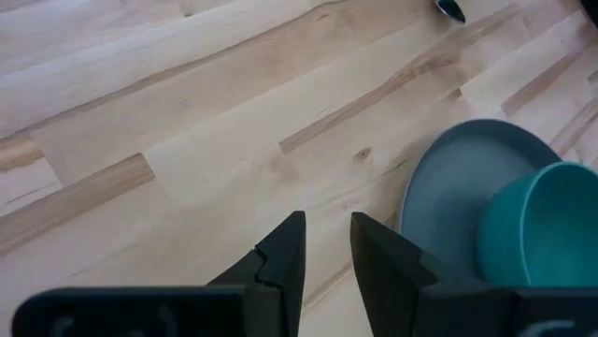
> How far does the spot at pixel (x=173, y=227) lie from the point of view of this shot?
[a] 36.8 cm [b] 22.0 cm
[b]
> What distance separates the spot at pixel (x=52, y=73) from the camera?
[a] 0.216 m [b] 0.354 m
[a]
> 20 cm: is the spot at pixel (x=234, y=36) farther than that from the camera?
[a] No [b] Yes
[b]
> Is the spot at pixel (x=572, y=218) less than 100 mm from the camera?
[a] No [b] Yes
[a]
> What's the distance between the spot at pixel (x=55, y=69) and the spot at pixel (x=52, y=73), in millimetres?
3 mm
